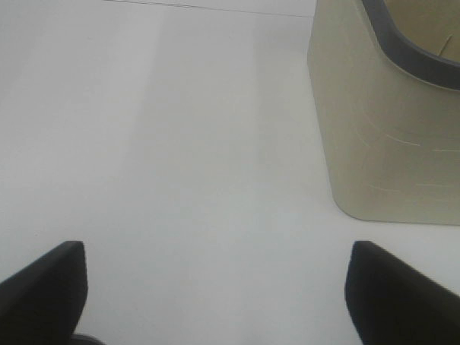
Q: How far apart sideways are the gripper tips and the beige bin located at x=388, y=137, and in what direction? Measure in mm.
A: Roughly 140 mm right.
Q: distance from camera to the beige bin located at x=388, y=137? Measure in mm.
A: 305 mm.
